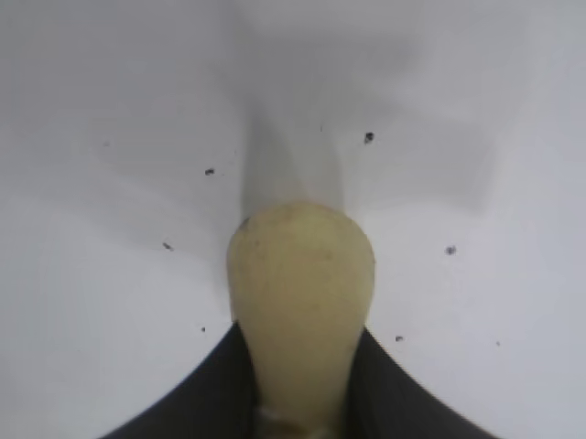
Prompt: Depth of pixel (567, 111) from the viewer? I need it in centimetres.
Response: 12.0 cm.

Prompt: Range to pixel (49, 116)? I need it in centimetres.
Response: 12.9 cm.

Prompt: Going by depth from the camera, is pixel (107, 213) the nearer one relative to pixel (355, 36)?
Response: No.

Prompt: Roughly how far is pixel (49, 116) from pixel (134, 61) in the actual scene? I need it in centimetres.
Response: 3.0 cm.

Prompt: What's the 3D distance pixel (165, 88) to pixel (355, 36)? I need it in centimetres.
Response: 5.1 cm.

